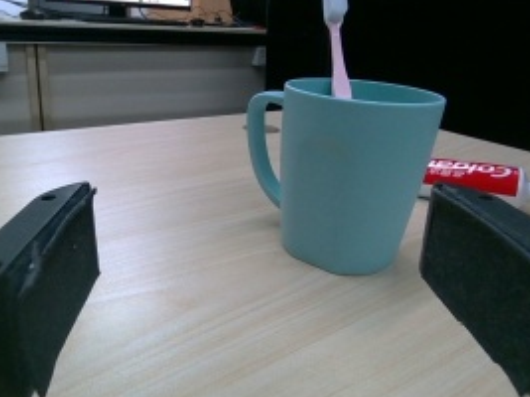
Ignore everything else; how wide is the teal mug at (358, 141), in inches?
Close to 4.2 in.
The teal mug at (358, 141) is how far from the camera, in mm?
I'd estimate 212 mm.
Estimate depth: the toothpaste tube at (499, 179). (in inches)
Looks like 13.0 in.
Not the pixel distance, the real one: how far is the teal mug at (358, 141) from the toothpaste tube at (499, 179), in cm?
approx 19.0 cm
